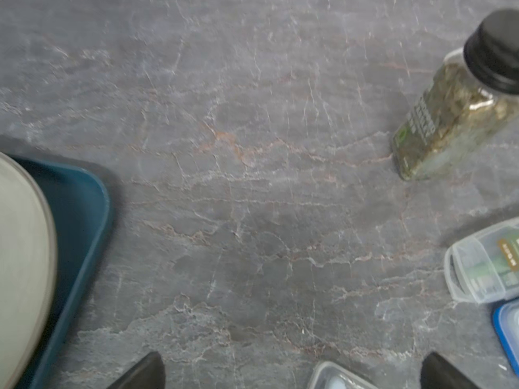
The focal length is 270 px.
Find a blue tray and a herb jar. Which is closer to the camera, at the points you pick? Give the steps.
Blue tray: at (72, 188), depth ~ 19.0 cm
Herb jar: at (488, 76), depth ~ 13.3 cm
Depths: 13.3 < 19.0
Closer to the camera: herb jar
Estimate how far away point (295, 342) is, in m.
0.176
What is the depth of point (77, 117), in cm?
22.2
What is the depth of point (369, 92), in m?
0.251
